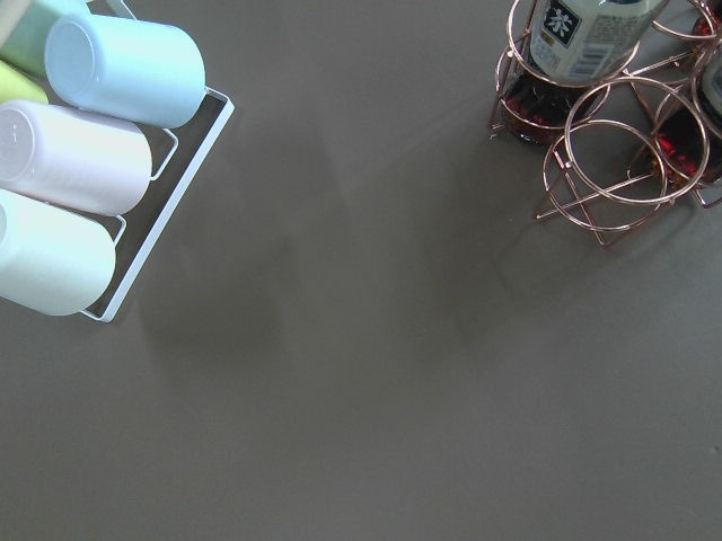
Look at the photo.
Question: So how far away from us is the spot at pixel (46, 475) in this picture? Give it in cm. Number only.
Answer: 40.2

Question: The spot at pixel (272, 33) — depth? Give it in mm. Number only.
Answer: 473

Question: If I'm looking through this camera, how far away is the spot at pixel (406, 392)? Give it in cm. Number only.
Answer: 39.3

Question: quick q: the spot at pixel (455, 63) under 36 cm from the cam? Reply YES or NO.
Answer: NO

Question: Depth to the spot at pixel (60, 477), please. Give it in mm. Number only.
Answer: 401

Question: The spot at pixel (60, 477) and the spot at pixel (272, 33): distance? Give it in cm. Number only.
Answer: 40.9

